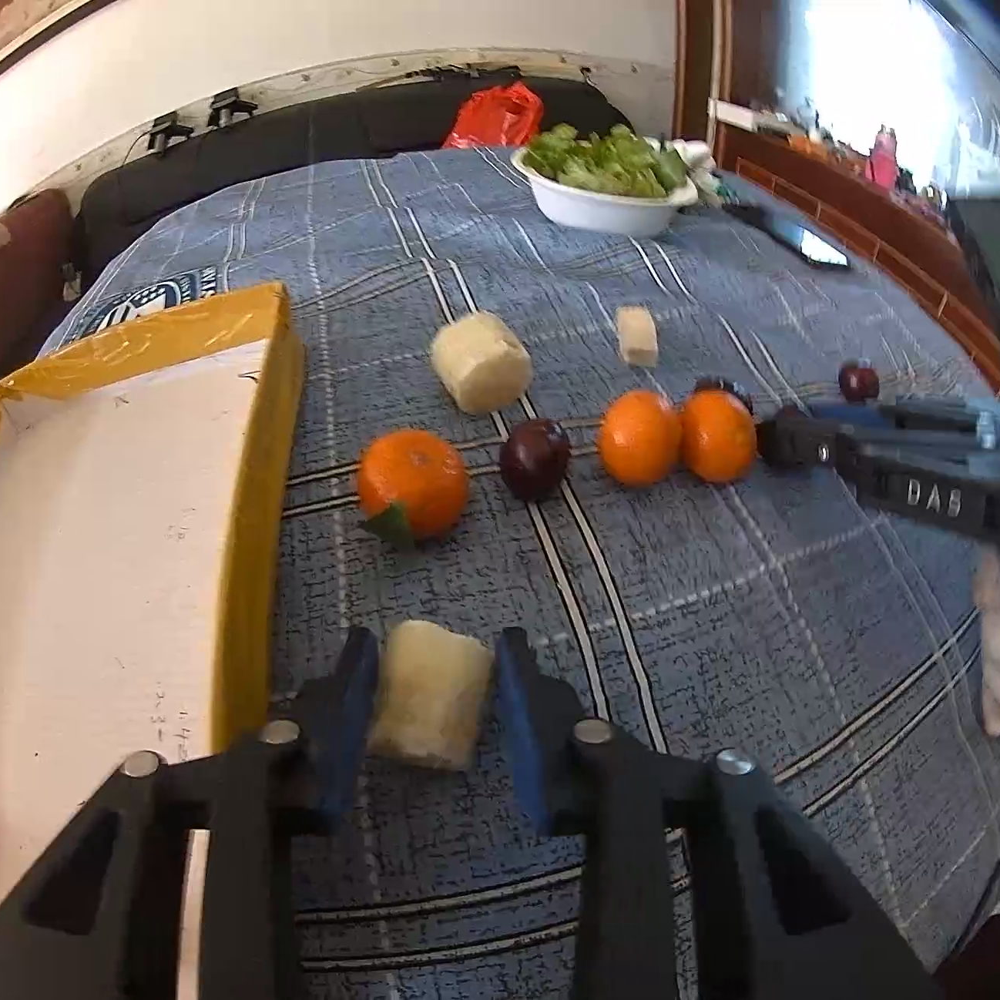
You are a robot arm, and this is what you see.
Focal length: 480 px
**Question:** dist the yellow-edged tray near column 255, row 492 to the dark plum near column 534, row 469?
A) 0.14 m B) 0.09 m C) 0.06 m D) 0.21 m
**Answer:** B)

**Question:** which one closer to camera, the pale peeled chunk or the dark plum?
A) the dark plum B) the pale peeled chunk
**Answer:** B)

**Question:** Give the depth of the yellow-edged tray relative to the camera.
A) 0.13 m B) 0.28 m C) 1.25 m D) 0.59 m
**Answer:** A)

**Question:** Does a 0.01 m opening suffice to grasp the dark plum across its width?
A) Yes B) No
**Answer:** B)

